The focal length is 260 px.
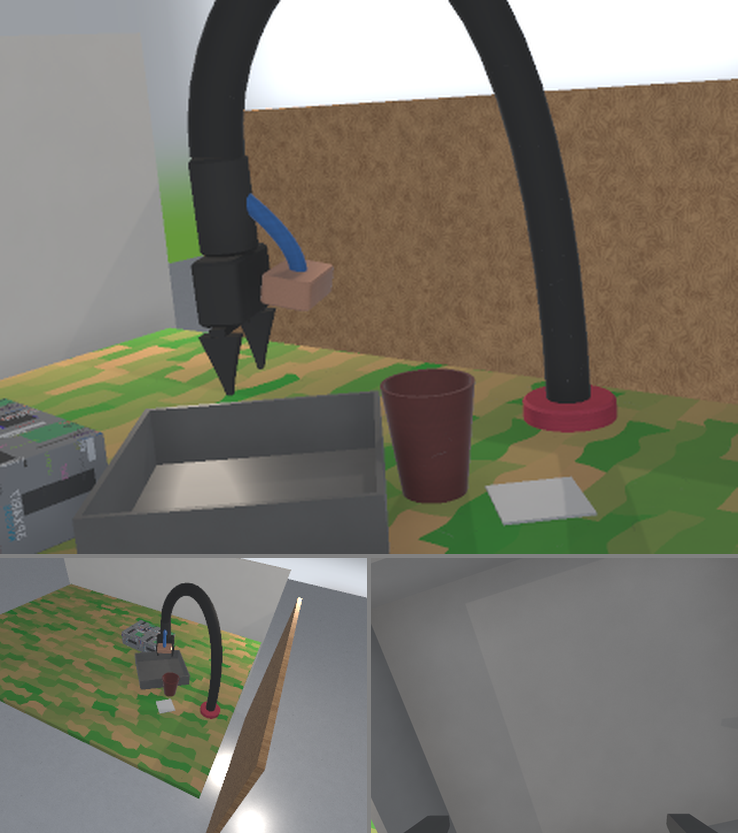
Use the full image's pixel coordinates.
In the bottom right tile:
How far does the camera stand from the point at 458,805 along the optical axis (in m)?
0.190

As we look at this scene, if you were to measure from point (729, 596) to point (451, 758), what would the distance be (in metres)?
0.206

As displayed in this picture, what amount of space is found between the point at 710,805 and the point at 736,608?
0.433 feet

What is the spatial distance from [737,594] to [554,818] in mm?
187

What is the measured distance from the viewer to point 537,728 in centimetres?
17.7

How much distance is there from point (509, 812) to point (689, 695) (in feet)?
0.487

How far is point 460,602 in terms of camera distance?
0.162 meters

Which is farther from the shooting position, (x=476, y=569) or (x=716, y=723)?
(x=716, y=723)

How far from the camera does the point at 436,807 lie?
0.179 metres

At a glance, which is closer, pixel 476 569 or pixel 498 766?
pixel 476 569

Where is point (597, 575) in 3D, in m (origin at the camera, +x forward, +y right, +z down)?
(0.158, 0.025, -0.072)

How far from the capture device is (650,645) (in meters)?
0.165

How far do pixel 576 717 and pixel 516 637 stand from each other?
65 mm

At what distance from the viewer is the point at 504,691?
0.567 feet

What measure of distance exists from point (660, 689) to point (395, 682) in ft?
0.572

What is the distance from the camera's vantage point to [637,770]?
18.2cm

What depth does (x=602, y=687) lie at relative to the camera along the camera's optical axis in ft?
0.561

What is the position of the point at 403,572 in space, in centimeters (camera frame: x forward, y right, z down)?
(12.6, -7.3, -6.0)

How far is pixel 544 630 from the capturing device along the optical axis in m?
0.164

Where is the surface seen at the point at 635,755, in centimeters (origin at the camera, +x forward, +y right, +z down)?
(18.0, 5.5, 4.1)
